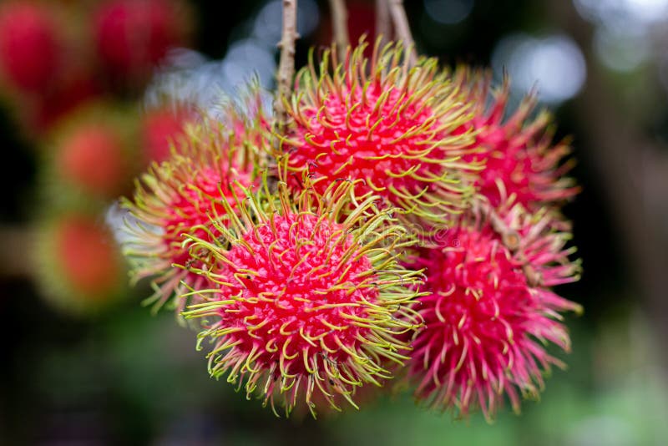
- Wider than 2.3 inches? I mean the cluster of rambutan at pixel 365,239. Reply YES or NO.
- YES
- Between the cluster of rambutan at pixel 365,239 and the blurred red fruit at pixel 87,256, which is at greater depth? Reply in plain English.
- The blurred red fruit, it's more distant.
